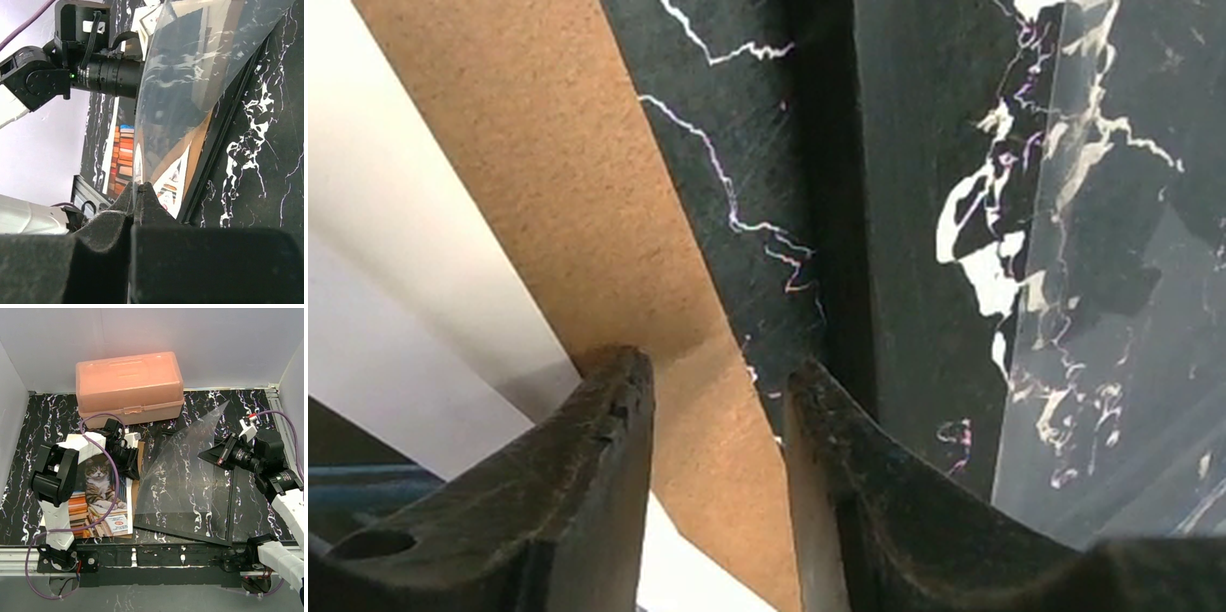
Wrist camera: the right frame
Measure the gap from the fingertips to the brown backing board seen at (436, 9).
Close to 71 mm.
